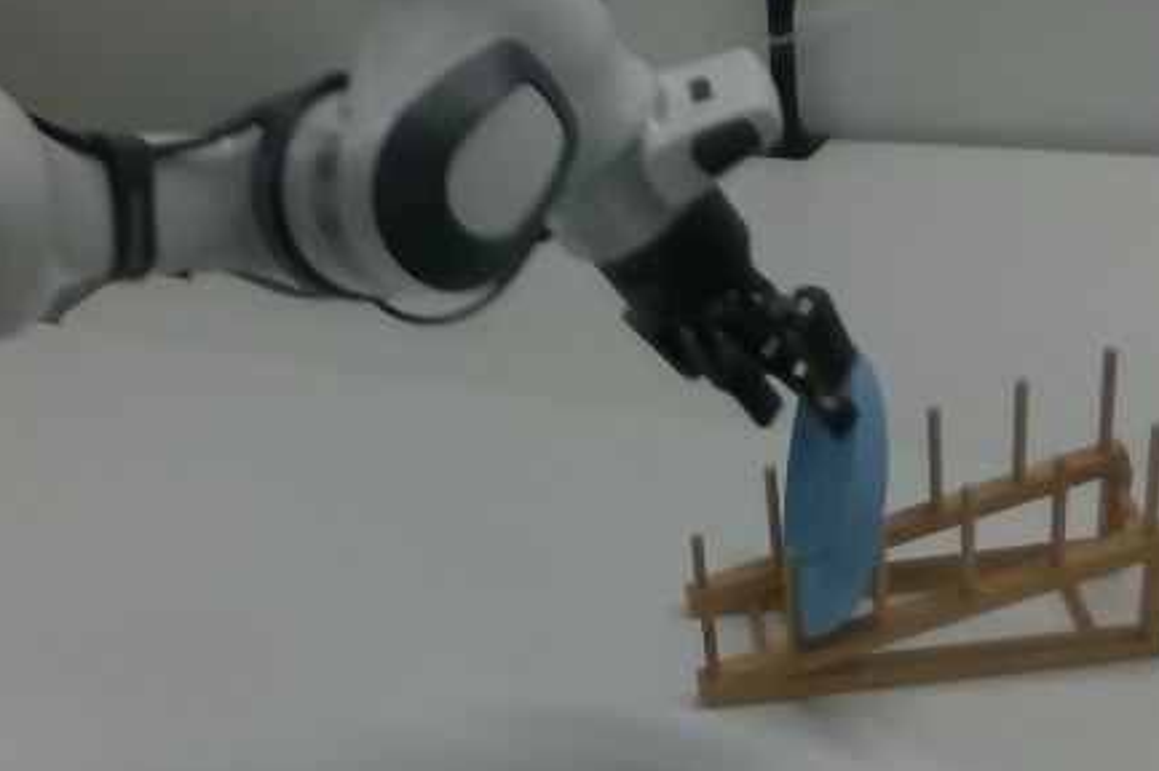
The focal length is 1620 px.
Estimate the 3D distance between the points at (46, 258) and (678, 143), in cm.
30.9
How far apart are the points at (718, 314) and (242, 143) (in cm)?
25.9
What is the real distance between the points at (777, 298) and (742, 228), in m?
0.040
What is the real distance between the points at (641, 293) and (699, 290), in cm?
3.0
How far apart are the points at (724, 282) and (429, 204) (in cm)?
19.3
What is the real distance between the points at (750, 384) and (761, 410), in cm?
1.8
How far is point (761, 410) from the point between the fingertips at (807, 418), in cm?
2.9
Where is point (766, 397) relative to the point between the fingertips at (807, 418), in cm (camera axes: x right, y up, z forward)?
-2.1, 1.3, 1.7
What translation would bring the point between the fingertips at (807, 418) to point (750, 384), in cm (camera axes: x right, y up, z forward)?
-3.1, 2.0, 0.7
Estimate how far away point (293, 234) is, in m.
0.742
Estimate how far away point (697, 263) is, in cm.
80.9
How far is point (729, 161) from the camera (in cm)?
77.6
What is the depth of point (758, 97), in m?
0.763
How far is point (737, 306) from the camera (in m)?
0.832
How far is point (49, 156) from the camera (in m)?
0.599
